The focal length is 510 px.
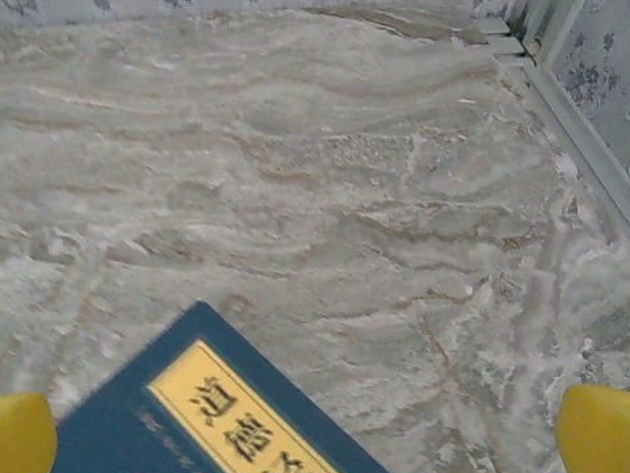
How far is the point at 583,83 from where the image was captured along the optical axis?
0.427 m

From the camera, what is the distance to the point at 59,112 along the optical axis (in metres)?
0.331

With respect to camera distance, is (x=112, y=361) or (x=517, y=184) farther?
(x=517, y=184)

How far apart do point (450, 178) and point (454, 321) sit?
3.90 inches

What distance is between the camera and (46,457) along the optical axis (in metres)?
0.092

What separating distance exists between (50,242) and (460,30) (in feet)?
1.137

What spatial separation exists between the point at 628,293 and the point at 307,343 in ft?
0.582

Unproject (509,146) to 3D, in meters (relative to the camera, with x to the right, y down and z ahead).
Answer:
(0.130, -0.060, 0.342)

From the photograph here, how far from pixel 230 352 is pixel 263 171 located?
0.124 metres

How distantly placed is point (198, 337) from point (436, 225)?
0.149 m

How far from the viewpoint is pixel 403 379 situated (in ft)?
0.802

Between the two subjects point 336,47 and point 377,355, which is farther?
point 336,47

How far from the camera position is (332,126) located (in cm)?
34.1

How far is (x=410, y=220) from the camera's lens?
0.300 metres

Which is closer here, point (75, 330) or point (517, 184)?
point (75, 330)

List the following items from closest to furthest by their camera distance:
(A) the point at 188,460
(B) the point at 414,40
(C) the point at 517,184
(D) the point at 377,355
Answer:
1. (A) the point at 188,460
2. (D) the point at 377,355
3. (C) the point at 517,184
4. (B) the point at 414,40

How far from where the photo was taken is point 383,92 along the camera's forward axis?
0.365 metres

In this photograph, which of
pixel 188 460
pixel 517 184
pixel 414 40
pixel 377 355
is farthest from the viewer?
pixel 414 40

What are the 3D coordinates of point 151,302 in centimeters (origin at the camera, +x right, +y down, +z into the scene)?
(-8.2, 3.3, 25.7)

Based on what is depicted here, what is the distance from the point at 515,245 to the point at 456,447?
4.80 inches

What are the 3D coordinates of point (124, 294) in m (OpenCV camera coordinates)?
(-0.097, 0.030, 0.258)

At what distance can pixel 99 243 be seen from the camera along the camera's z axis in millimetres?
275

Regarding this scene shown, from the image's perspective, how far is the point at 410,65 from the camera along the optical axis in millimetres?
387
